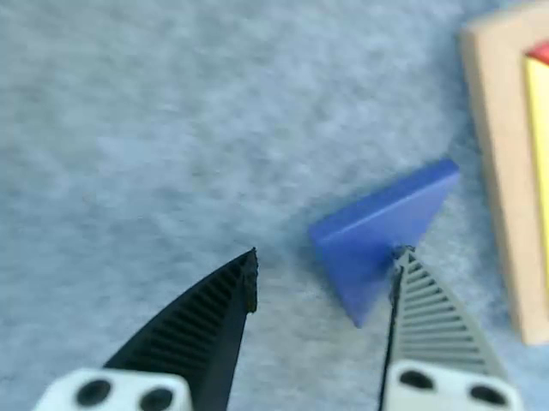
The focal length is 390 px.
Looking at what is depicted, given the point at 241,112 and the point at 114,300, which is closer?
the point at 241,112

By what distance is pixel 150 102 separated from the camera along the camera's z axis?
0.101 m

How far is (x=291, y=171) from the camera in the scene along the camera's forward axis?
11.3 cm

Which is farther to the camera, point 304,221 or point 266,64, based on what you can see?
point 304,221

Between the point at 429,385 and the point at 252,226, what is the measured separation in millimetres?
66

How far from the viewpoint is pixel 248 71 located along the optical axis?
9.9 centimetres

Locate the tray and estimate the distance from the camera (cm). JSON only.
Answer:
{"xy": [494, 163], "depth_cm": 10.4}

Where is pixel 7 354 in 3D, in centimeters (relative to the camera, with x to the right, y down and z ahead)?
(-9.9, 5.5, 14.2)

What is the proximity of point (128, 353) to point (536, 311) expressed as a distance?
0.418ft

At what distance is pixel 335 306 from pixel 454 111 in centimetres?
7.5

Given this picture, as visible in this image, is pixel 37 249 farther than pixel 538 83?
Yes

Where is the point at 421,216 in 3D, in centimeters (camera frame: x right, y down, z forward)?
(4.4, 0.3, 11.7)

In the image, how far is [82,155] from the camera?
10.7cm

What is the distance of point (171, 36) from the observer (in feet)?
0.307

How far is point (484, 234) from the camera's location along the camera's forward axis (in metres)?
0.125

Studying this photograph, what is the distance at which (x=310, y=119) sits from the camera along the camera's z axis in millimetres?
105

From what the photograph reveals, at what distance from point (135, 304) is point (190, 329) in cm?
5.0

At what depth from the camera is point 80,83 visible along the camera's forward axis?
3.88 inches

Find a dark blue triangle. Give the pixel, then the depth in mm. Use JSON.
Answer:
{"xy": [377, 231], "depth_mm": 118}
